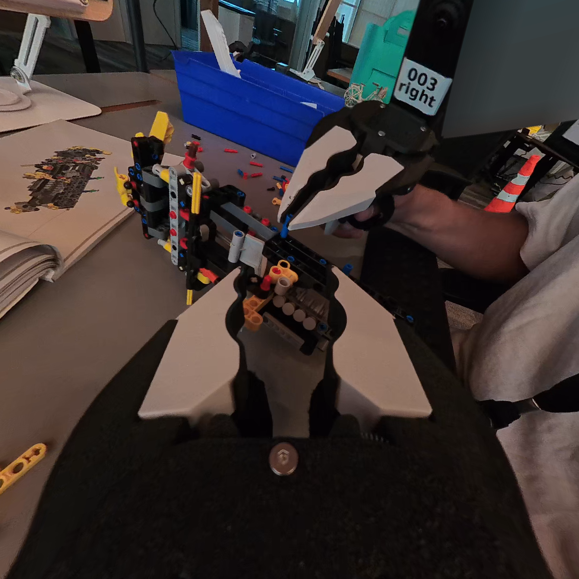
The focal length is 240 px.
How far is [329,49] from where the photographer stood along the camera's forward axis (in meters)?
3.03

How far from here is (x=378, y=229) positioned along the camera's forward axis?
36.3cm

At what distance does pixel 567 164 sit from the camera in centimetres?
305.9

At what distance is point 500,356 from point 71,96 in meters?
0.73

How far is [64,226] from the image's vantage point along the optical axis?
0.23 metres

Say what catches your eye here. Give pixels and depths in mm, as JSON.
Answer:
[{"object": "yellow beam", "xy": [22, 463], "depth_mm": 126}, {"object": "blue bin", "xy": [250, 103], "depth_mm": 418}, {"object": "open instruction booklet", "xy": [62, 178], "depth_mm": 277}, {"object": "small blue pin", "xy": [284, 230], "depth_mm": 158}]

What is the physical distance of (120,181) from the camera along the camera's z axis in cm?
18.8

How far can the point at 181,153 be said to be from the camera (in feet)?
1.29

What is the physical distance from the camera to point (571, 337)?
20.3 centimetres

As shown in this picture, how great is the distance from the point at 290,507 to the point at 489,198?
4293 mm

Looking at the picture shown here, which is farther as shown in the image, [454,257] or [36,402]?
[454,257]

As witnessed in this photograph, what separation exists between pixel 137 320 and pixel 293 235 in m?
0.21

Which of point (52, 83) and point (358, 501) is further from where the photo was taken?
point (52, 83)

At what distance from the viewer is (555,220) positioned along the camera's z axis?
0.958 ft

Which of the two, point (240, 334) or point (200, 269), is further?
point (240, 334)

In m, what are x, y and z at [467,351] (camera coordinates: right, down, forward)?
(0.219, 0.076, 0.299)

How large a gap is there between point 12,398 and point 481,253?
0.49m

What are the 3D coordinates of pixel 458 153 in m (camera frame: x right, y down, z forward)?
(0.701, -0.565, 1.009)
